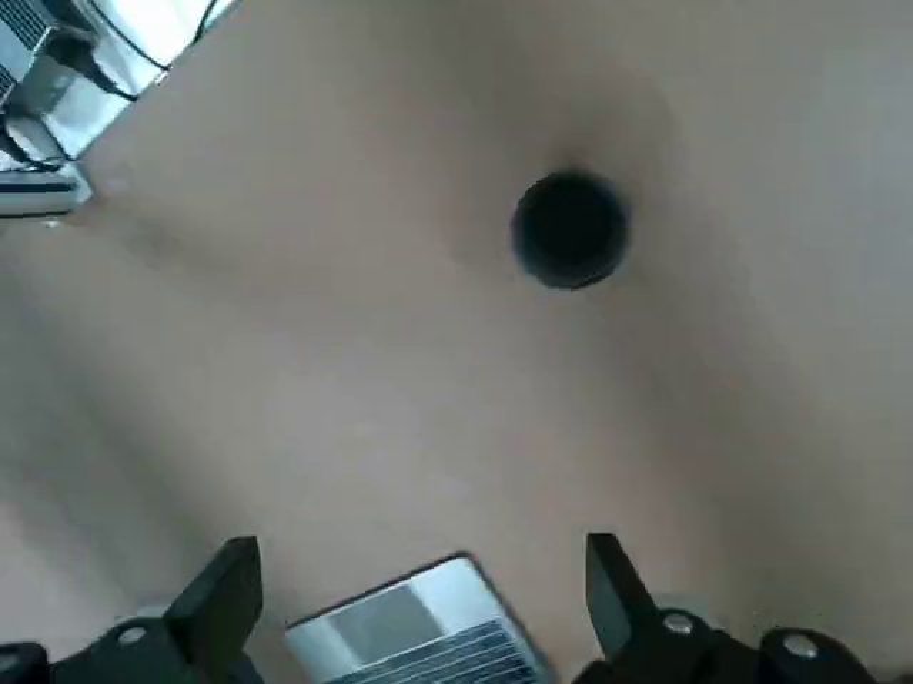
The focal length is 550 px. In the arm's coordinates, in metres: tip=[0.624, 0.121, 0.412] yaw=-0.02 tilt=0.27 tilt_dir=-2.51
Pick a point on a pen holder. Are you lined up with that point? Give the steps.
Pen holder: at (571, 230)
Spot straight below the gripper: (540, 288)
Offset right in the picture ≈ 0.028 m
Offset up in the picture ≈ 0.057 m
Picture right, in the arm's axes = (cos(yaw), sin(yaw)) = (cos(-0.02), sin(-0.02)) = (1.000, -0.020)
Picture up, in the arm's axes = (-sin(yaw), cos(yaw)) = (0.020, 1.000)
Move = offset right × picture right + offset up × picture up = 0.028 × (1.000, -0.020) + 0.057 × (0.020, 1.000) = (0.029, 0.056) m
Target = tip + move = (0.624, 0.121) + (0.029, 0.056) = (0.653, 0.177) m
Length of the move = √(0.029² + 0.056²) = 0.063 m
Lined up (within 0.02 m)? 0.063 ≥ 0.02, so no
